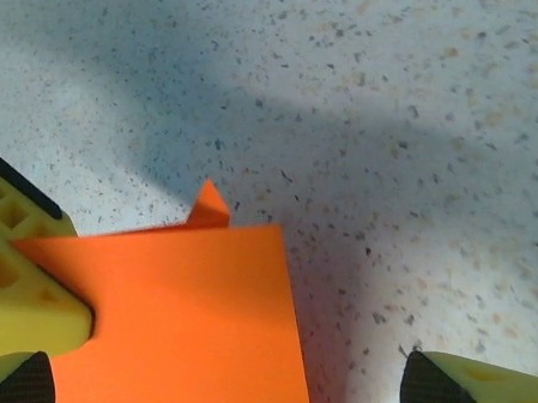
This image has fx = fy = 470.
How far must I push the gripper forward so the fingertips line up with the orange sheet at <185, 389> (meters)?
0.033 m

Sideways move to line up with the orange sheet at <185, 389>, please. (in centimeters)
1.2 cm to the left

